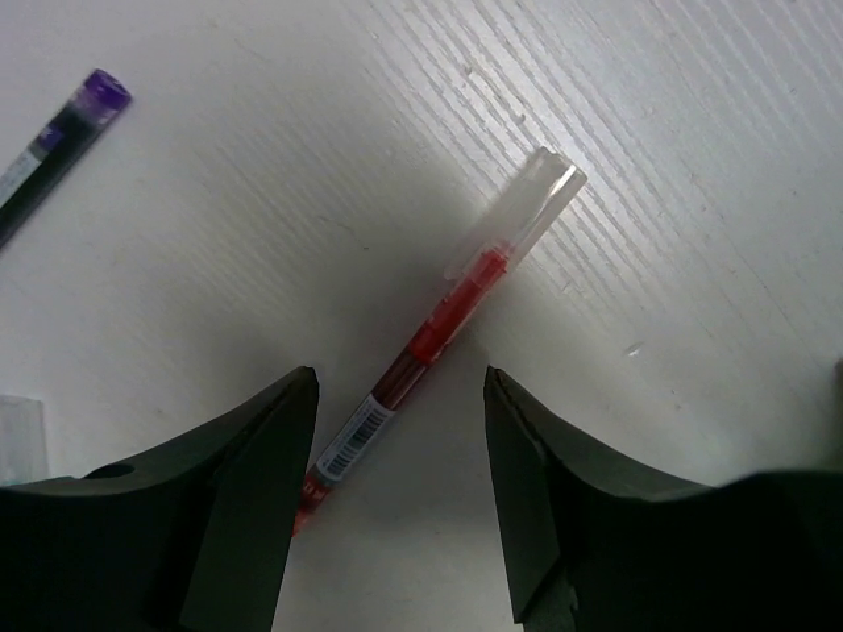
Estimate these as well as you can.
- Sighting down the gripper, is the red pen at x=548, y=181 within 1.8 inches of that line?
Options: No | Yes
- No
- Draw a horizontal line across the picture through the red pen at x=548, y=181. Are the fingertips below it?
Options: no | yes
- yes
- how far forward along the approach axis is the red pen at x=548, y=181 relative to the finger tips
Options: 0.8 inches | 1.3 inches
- 1.3 inches
